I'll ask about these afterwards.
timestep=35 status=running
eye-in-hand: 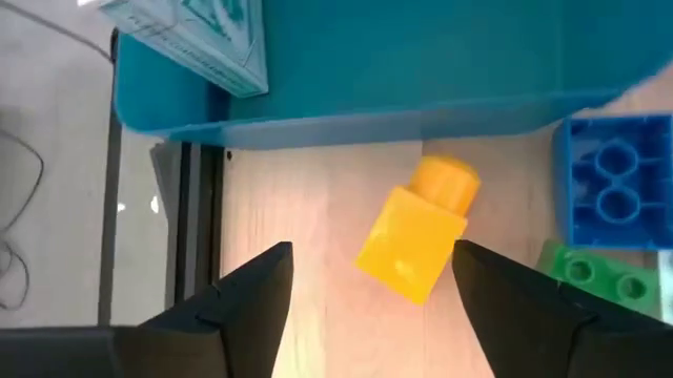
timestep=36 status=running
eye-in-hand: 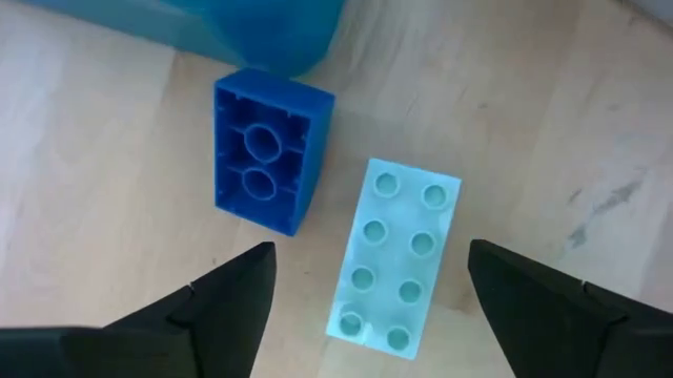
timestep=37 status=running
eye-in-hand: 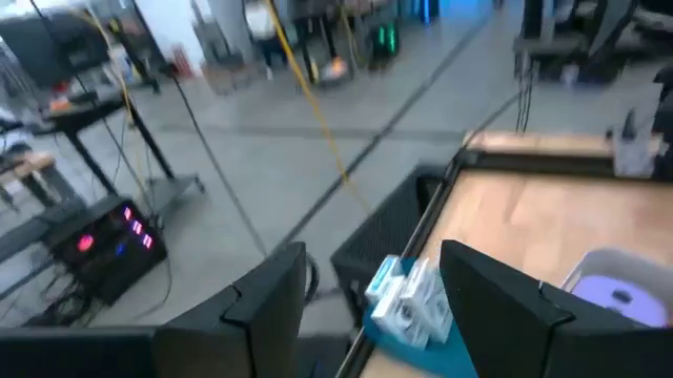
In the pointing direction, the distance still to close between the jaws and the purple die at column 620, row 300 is 8.1 in.
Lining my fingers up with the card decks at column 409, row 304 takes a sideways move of 3.1 in to the right.
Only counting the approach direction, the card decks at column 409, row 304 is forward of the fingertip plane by 10.3 in.
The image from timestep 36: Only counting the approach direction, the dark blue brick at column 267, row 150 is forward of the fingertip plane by 0.4 in.
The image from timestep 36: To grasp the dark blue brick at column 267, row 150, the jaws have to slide left.
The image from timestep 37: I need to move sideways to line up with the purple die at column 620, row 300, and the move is 11.5 in to the right.
